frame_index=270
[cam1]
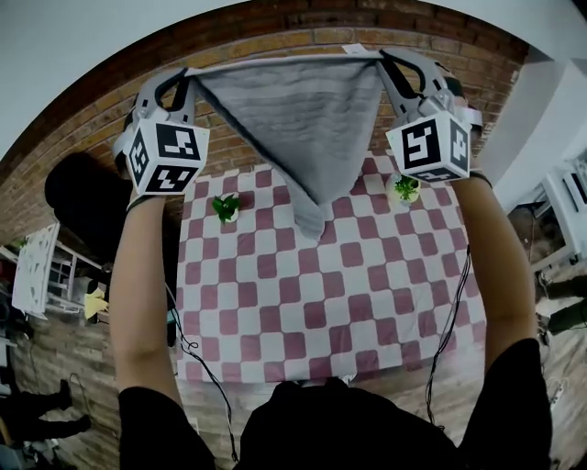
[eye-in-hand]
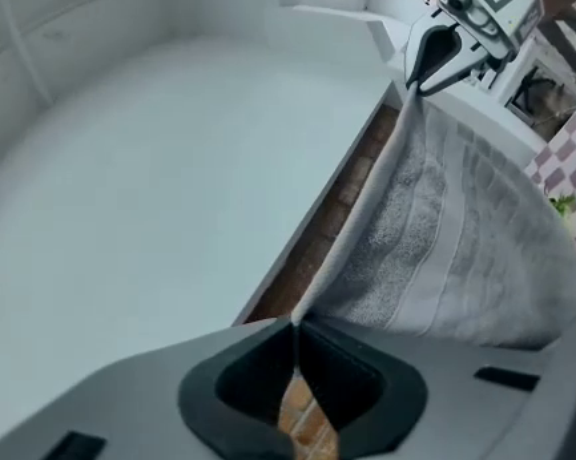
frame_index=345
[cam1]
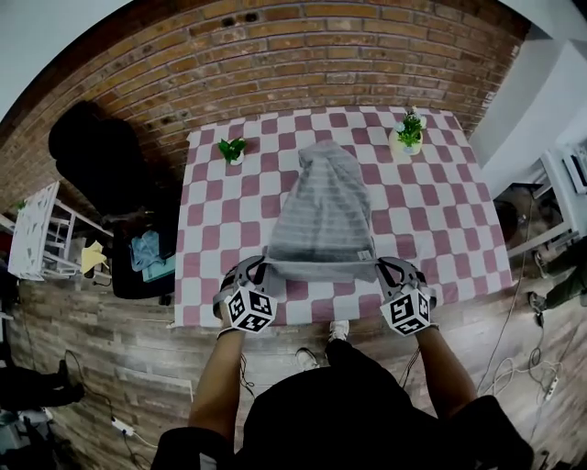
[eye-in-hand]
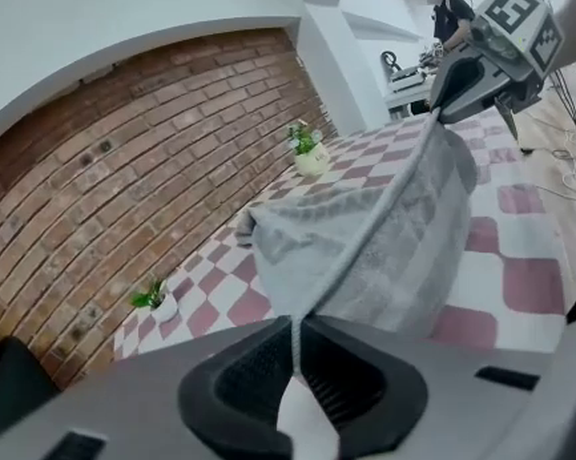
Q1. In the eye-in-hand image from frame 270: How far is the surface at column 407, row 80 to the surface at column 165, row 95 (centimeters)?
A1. 77.5

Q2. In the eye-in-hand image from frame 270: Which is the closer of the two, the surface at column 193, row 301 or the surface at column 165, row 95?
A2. surface at column 193, row 301

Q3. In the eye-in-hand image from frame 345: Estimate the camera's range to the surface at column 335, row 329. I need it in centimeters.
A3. 9.0

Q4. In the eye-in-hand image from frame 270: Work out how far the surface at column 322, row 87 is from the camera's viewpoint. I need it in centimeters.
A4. 62.4

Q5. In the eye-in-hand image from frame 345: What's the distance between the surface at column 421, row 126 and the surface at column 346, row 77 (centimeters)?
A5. 62.0

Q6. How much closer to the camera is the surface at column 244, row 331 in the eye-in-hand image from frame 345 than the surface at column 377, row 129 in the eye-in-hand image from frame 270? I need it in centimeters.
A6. 64.1

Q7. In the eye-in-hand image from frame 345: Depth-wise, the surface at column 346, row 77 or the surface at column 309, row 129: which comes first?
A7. surface at column 309, row 129

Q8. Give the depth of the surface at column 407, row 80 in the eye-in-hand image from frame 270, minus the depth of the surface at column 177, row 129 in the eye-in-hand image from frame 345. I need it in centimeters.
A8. -40.7

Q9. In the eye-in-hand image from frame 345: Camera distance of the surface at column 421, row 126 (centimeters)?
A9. 52.2

